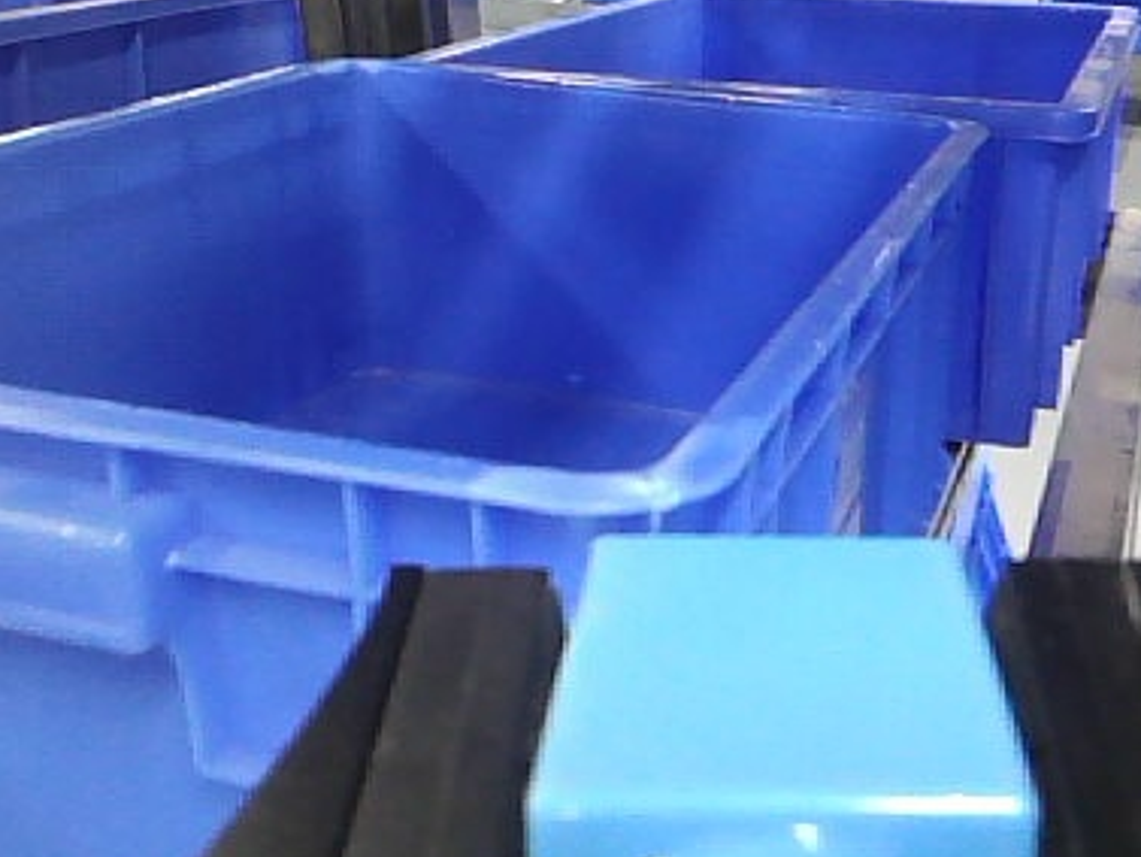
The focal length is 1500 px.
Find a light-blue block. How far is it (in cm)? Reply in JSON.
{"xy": [785, 800], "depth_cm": 8.8}
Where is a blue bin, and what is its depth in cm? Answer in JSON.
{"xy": [174, 367], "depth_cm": 61.2}
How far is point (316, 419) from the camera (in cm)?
68.9
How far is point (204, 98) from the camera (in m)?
0.616
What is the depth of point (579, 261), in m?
0.708
